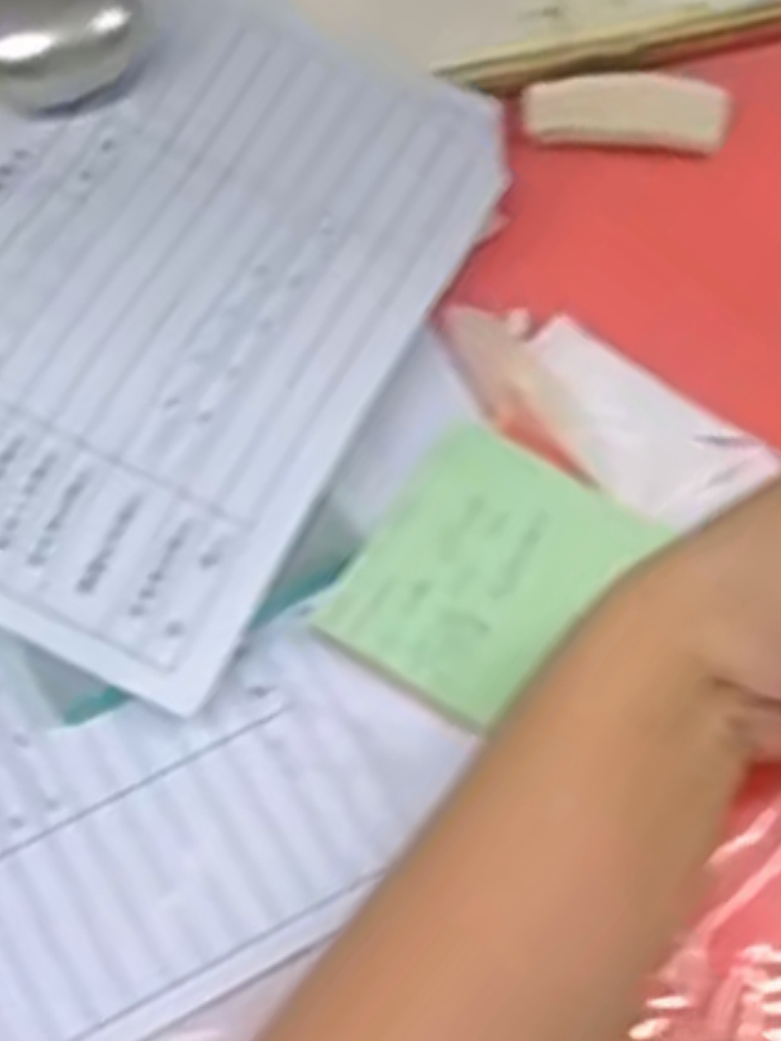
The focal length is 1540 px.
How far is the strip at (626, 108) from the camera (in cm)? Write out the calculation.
Edge pixels: (518, 102), (732, 117)
Physical span: about 6.6 cm
Span in the image = sqrt((732 - 518)^2 + (117 - 102)^2) = 215 px
Depth = focal length * physical span / span in the image = 1540 * 6.6 / 215 = 47.3 cm
